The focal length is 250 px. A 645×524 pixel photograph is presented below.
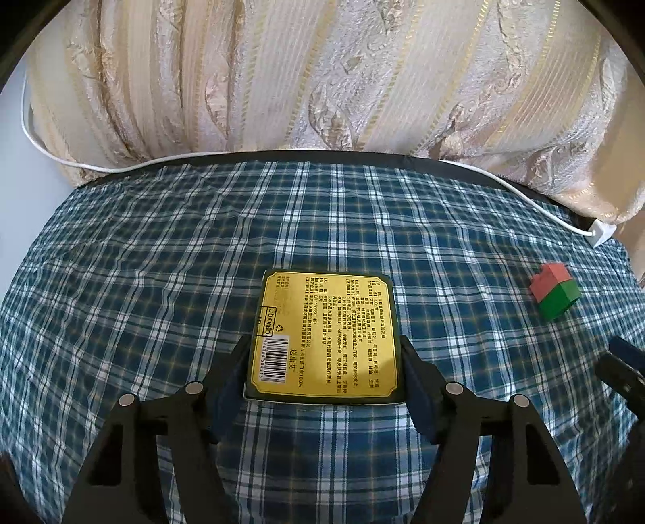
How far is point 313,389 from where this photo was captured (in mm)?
89

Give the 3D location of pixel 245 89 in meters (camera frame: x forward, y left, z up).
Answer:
(0.221, 0.091, 0.215)

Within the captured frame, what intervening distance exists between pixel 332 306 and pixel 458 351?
0.09m

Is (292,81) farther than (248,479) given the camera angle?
Yes

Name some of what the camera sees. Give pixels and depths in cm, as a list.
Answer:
- yellow box [325, 337]: 10.2 cm
- plaid cloth [161, 282]: 15.6 cm

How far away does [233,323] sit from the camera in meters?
0.14

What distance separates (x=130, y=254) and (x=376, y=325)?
20.9cm

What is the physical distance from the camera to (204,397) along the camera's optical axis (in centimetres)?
6.9

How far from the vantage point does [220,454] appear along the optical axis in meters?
0.09

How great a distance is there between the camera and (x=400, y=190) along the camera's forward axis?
0.793 ft

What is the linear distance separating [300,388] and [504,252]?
0.732 feet

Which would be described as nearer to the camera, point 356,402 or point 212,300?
point 356,402

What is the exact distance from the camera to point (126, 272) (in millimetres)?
160

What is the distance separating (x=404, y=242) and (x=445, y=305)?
62 millimetres

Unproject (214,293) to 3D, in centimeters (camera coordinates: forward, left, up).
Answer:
(15.4, 7.3, -1.3)

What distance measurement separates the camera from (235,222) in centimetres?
19.8

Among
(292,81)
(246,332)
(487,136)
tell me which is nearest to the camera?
(246,332)

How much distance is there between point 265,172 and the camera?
0.26 m
